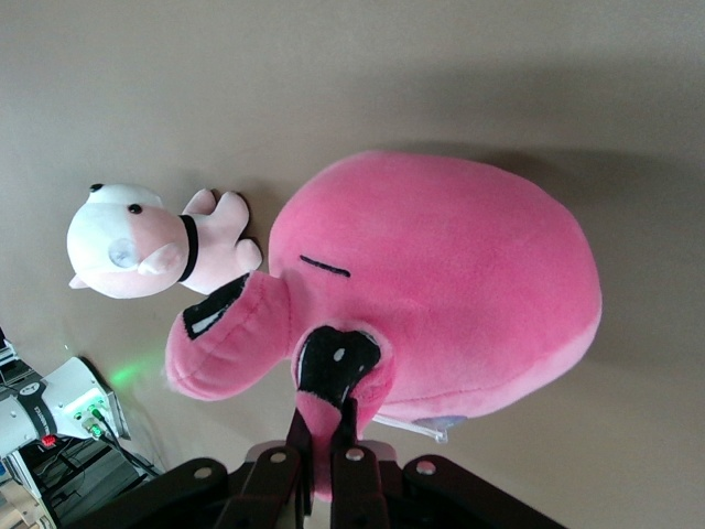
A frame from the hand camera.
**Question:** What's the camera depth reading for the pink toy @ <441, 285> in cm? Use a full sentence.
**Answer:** The distance between the lens and the pink toy @ <441, 285> is 18.4 cm.

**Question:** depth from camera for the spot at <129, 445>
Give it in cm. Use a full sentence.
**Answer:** Along the camera's viewing axis, the spot at <129, 445> is 111.0 cm out.

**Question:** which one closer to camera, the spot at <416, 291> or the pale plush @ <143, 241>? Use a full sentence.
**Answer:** Weighing the spot at <416, 291> against the pale plush @ <143, 241> for camera distance, the nearer is the spot at <416, 291>.

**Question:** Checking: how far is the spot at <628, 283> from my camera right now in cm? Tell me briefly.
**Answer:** The spot at <628, 283> is at a depth of 29.3 cm.

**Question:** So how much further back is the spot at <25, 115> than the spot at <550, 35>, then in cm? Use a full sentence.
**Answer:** The distance from the camera to the spot at <25, 115> exceeds that to the spot at <550, 35> by 44.8 cm.

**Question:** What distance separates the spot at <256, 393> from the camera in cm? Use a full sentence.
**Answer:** The photo places the spot at <256, 393> at a depth of 63.4 cm.

